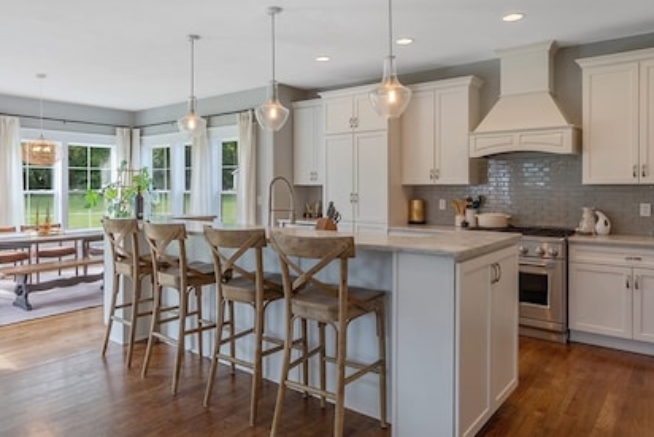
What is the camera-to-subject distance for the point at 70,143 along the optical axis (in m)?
7.44

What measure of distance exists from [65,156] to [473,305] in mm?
7113

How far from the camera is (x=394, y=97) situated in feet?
9.68

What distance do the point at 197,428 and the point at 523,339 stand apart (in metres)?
2.93

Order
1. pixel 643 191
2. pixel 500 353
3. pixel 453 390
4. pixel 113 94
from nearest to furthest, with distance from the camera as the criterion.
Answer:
pixel 453 390 → pixel 500 353 → pixel 643 191 → pixel 113 94

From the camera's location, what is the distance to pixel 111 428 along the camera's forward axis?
2612 millimetres

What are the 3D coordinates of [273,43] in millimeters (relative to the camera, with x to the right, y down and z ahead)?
(-491, -1590, 4275)

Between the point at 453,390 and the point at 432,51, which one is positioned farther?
the point at 432,51

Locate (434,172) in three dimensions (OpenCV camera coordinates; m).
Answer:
(1.12, -0.49, 5.13)

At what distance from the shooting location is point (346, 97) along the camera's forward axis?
5.45 meters

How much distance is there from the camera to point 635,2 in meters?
3.47

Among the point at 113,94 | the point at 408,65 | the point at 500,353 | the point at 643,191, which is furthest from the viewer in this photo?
the point at 113,94

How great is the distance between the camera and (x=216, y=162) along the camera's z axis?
7.01m

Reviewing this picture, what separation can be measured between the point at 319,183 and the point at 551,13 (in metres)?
3.12

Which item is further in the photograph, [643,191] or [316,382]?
[643,191]

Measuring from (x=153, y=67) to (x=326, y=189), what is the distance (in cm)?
238

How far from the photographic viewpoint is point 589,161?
431 centimetres

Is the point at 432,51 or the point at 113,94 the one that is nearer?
the point at 432,51

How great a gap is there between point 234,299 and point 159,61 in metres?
3.16

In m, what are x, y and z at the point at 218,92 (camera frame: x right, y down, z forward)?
(-1.53, -1.76, 6.57)

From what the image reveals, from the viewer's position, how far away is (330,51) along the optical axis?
4.59 m

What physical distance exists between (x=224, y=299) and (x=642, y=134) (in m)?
3.58

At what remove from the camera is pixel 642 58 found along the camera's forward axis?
398cm
